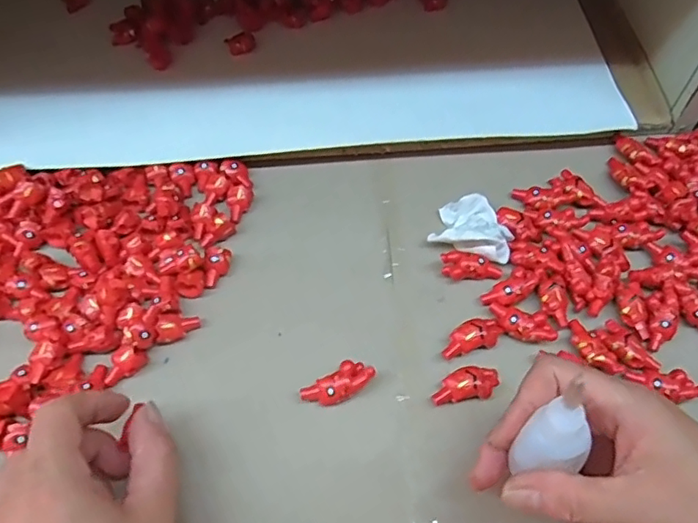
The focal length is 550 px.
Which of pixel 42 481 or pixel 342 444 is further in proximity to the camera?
pixel 342 444

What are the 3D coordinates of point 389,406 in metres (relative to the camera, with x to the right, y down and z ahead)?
(0.024, 0.084, 0.319)

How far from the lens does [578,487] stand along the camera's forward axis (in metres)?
0.229

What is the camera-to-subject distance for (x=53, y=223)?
0.379 meters

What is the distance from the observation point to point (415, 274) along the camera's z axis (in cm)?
36.1

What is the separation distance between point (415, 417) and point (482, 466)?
61 millimetres

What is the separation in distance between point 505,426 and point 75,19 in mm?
480

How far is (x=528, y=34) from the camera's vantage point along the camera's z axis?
470 millimetres

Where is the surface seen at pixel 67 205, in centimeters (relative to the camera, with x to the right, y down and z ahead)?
(-18.7, -3.8, 38.4)

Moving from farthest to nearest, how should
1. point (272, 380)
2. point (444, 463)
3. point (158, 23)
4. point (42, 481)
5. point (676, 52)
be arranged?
point (158, 23), point (676, 52), point (272, 380), point (444, 463), point (42, 481)

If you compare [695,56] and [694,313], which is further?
[695,56]

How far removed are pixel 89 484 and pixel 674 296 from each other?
1.091 feet

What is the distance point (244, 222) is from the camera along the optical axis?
1.273 ft

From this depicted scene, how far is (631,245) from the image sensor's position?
0.357 m

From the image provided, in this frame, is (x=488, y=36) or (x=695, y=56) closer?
(x=695, y=56)

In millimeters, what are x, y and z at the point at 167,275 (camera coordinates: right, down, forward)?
(-114, 9, 357)

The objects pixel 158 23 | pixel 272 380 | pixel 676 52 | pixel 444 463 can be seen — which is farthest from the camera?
pixel 158 23

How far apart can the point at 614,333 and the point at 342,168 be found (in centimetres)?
21.7

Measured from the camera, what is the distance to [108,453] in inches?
11.56

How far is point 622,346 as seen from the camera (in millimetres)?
317

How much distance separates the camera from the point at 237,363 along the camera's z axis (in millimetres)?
339

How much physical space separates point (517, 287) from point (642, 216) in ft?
0.367

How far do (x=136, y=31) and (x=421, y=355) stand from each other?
353 millimetres
